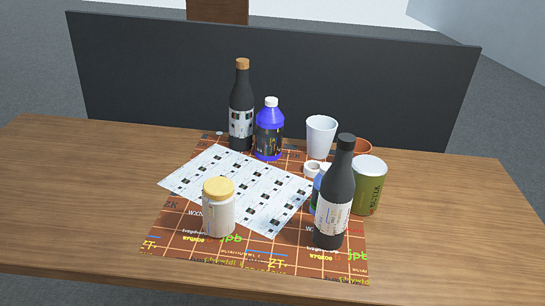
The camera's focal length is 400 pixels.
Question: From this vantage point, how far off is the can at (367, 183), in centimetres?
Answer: Seen from the camera, the can at (367, 183) lies at a depth of 77.9cm.

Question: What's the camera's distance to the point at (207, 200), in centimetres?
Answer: The distance between the camera and the point at (207, 200) comes out to 70.3cm.

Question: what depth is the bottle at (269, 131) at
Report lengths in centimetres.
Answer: The depth at the bottle at (269, 131) is 92.8cm.

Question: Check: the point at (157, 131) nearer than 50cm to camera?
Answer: Nope.

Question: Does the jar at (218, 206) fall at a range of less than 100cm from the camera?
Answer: Yep.

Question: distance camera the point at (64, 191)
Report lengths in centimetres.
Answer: The picture puts the point at (64, 191) at a depth of 83.3cm.

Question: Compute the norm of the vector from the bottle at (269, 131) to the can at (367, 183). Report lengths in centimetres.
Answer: Straight-line distance, the bottle at (269, 131) to the can at (367, 183): 26.9cm.

